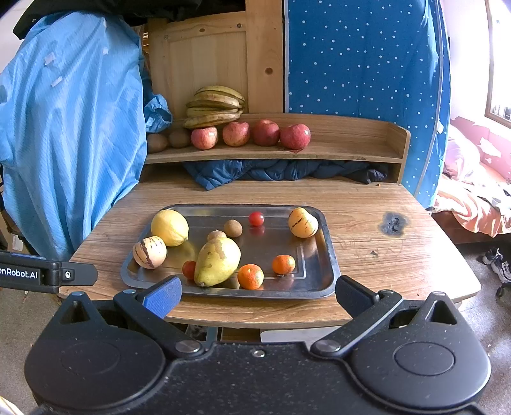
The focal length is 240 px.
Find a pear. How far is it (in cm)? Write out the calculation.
Location: (217, 256)
Endpoints: (200, 286), (231, 239)
Size in pixels = sqrt((231 - 200)**2 + (286 - 239)**2) = 56 px
Real size ~ 7.0 cm
Depth = focal length * real size / size in pixels = 240 * 7.0 / 56 = 30.0 cm
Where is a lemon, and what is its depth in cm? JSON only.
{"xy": [170, 227], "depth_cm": 33.3}
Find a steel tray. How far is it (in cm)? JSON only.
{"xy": [322, 255], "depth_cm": 33.3}
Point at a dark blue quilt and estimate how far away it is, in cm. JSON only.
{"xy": [272, 170], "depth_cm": 53.8}
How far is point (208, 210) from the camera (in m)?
0.429
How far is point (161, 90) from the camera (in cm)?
53.2
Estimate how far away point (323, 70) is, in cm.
48.1
